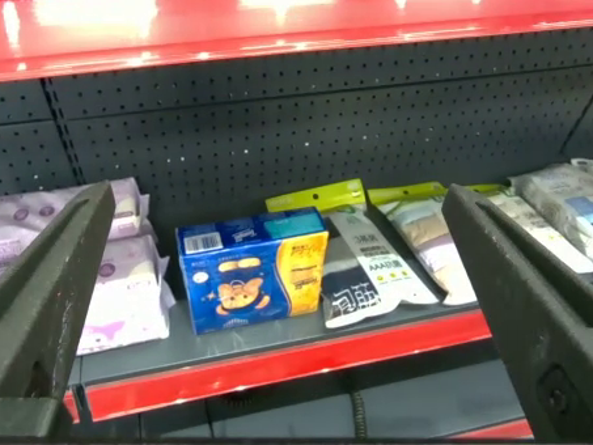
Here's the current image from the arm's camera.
[request] Measuring sideways from the white package, which edge of the frame, left or right, could a ruler reach only in the longest distance?
[reply] Right
[request] Which side edge of the frame is the white package farthest from: right or left?
[reply] Right
